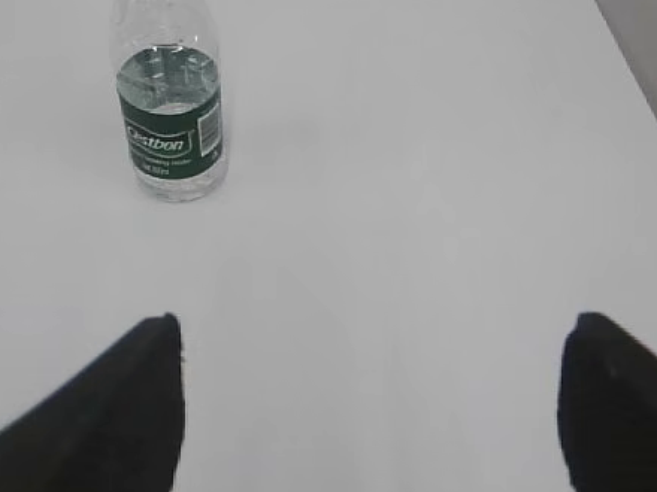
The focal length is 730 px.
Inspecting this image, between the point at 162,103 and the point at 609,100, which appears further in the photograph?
the point at 609,100

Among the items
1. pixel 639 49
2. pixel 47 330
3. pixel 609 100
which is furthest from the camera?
pixel 639 49

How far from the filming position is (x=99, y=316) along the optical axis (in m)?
0.393

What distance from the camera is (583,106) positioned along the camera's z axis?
53.3 centimetres

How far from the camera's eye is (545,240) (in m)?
0.446

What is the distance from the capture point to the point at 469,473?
0.350 metres

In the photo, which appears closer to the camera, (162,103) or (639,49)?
(162,103)

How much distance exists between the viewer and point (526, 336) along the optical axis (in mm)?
400

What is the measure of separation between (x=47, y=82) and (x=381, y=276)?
0.273 m

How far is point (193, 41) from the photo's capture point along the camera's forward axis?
0.387m

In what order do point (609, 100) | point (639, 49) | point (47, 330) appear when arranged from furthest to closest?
point (639, 49)
point (609, 100)
point (47, 330)

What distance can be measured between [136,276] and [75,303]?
0.109 ft

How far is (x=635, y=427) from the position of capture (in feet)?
0.302

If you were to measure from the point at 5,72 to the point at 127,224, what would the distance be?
17.1cm

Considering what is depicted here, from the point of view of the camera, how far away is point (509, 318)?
1.336 ft

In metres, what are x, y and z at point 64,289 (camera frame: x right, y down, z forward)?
(-0.139, 0.023, 0.403)

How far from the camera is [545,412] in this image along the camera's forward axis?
0.372 meters

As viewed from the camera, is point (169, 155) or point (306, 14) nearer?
point (169, 155)

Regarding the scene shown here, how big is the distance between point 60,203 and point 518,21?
1.286ft

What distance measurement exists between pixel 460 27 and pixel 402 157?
0.170 m

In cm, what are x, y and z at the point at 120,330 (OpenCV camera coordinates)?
(-10.6, 4.2, 38.9)

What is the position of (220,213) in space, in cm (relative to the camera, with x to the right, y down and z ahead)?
(-6.5, -1.9, 44.4)

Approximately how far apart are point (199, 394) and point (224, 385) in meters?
0.013
